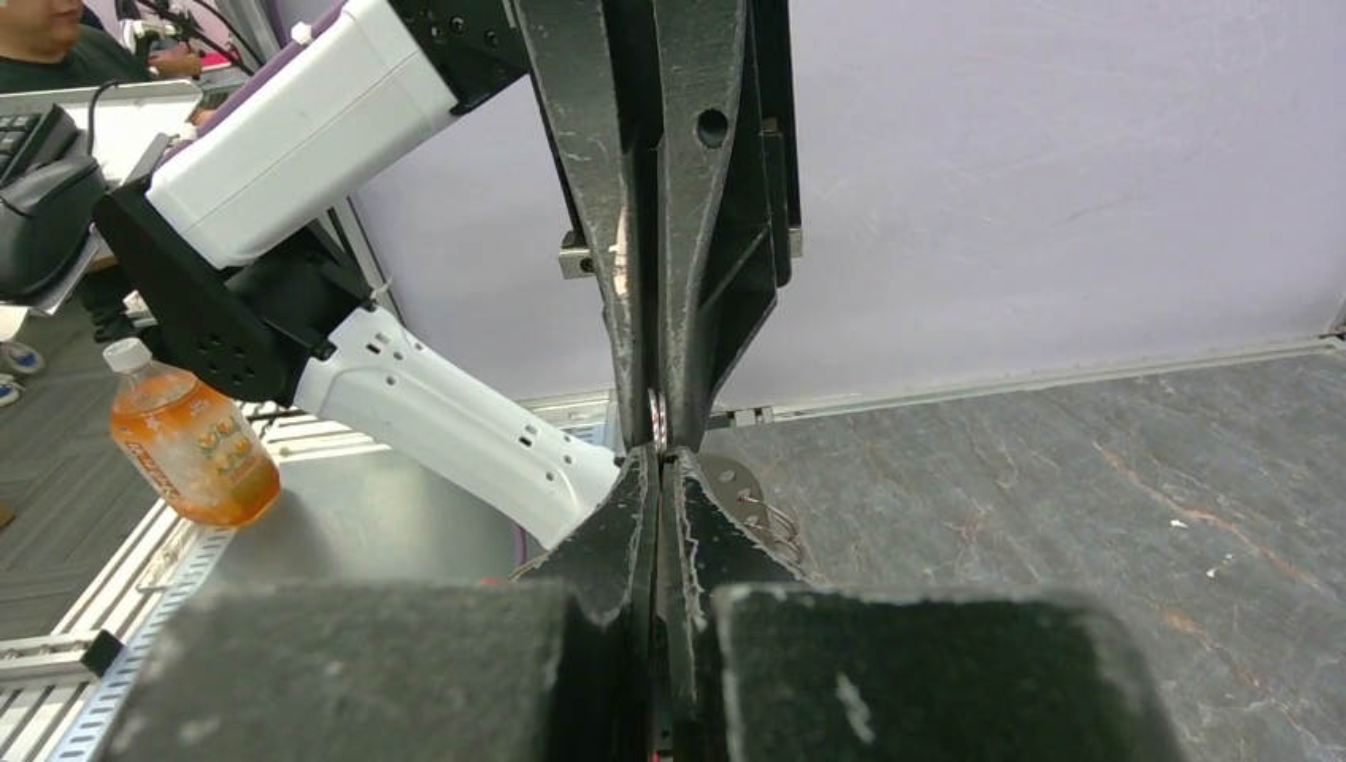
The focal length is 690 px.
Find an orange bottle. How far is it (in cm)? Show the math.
Location: (184, 435)
Edge pixels: (107, 346), (256, 517)
Span in the image = √((256 - 107)² + (517 - 346)²) = 227 px
Real span ≈ 20.6 cm
Distance from the camera = focal length · real span / span in the image = 690 · 20.6 / 227 = 62.6 cm
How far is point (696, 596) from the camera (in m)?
0.074
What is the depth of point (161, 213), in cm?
32.9
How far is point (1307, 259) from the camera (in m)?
0.692
